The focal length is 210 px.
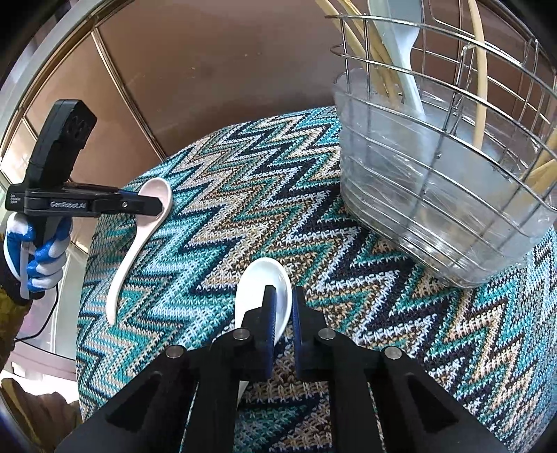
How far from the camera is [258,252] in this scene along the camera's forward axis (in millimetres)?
152

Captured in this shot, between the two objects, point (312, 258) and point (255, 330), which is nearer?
point (255, 330)

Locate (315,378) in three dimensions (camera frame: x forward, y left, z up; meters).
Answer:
(0.067, -0.012, -0.053)

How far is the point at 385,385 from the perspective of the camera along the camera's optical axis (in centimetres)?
5.4

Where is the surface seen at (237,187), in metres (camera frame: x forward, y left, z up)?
(0.190, 0.042, 0.046)

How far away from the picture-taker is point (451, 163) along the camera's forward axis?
6.2 cm

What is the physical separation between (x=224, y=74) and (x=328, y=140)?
0.594ft

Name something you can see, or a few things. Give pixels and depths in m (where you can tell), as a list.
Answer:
- wire utensil basket (453, 167)
- white ceramic soup spoon (261, 289)
- blue zigzag knitted cloth (244, 209): 0.175 m

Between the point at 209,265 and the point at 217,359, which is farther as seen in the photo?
the point at 209,265

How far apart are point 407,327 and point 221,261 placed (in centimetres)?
13.4

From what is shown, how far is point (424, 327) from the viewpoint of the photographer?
0.104 m

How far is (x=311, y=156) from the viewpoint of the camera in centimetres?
19.7

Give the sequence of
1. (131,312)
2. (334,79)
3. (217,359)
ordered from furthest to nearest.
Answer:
(334,79) > (131,312) > (217,359)

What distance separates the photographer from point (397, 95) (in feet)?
0.206

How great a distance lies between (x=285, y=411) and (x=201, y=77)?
0.368m

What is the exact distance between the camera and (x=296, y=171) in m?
0.189

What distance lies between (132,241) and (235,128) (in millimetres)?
181

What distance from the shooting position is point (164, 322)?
0.133 m
